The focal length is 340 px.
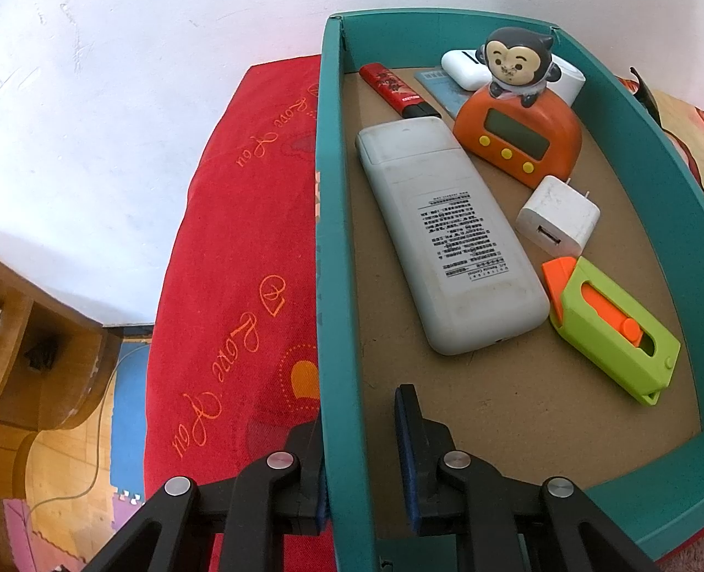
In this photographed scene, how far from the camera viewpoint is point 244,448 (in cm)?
12.8

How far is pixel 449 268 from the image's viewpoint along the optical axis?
13.1 cm

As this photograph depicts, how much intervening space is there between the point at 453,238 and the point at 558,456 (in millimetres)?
103

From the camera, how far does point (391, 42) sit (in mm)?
207

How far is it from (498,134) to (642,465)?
0.589 feet

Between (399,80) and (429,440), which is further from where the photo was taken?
(399,80)

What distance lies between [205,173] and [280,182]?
0.208ft

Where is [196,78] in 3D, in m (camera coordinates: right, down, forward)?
(-0.165, -0.219, 0.278)

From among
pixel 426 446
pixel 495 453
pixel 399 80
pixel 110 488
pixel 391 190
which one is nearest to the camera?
pixel 426 446

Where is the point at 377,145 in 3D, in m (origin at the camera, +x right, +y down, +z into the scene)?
(0.013, -0.074, 0.165)

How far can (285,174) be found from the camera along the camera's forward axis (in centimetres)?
19.0

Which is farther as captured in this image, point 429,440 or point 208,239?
point 208,239

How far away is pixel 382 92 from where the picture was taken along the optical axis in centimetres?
20.4

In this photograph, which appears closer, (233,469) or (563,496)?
(563,496)

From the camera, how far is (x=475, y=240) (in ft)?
0.442

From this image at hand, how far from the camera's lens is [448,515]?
0.061 metres

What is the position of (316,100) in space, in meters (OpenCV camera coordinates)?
(-0.028, -0.137, 0.222)

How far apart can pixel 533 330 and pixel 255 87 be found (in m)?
0.278

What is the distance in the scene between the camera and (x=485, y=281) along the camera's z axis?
127mm

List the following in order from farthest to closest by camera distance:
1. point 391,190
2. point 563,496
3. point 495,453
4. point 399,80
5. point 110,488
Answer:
point 110,488, point 399,80, point 391,190, point 495,453, point 563,496

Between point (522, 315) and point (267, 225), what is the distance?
13.1 centimetres

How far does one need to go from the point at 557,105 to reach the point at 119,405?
1.312m

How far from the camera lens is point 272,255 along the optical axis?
0.166m
